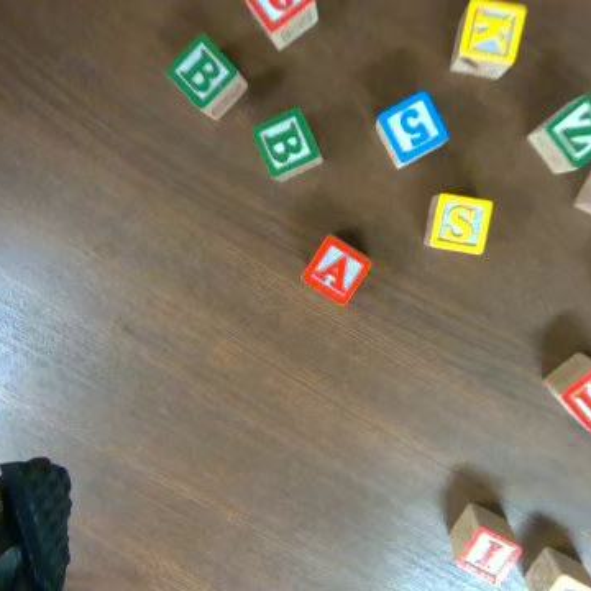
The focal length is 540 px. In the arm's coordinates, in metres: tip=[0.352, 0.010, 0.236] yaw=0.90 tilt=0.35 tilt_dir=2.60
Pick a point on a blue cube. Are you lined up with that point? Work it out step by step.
Blue cube: pixel (414, 133)
Where the gripper would land: (348, 307)
Gap right in the picture: about 0.035 m
Gap up in the picture: about 0.101 m
Picture right, in the arm's axes = (cos(yaw), sin(yaw)) = (cos(0.90), sin(0.90)) = (0.622, 0.783)
Picture up, in the arm's axes = (-sin(yaw), cos(yaw)) = (-0.783, 0.622)
Move = gap right * picture right + gap up * picture up = 0.035 * (0.622, 0.783) + 0.101 * (-0.783, 0.622) = (-0.057, 0.090) m
New position = tip + move = (0.352, 0.010) + (-0.057, 0.090) = (0.295, 0.100) m
Distance to move = sqrt((-0.057)^2 + 0.090^2) = 0.107 m
Lined up (within 0.02 m)? 0.107 >= 0.02, so no
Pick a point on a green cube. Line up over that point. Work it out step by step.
Green cube: pixel (289, 150)
Where the gripper would land: (348, 307)
Gap right in the picture: about -0.034 m
Gap up in the picture: about 0.092 m
Picture right, in the arm's axes = (cos(yaw), sin(yaw)) = (cos(0.90), sin(0.90)) = (0.622, 0.783)
Picture up, in the arm's axes = (-sin(yaw), cos(yaw)) = (-0.783, 0.622)
Move = gap right * picture right + gap up * picture up = -0.034 * (0.622, 0.783) + 0.092 * (-0.783, 0.622) = (-0.093, 0.031) m
New position = tip + move = (0.352, 0.010) + (-0.093, 0.031) = (0.259, 0.041) m
Distance to move = sqrt((-0.093)^2 + 0.031^2) = 0.098 m
Lined up before moving (within 0.02 m)? 0.098 >= 0.02, so no
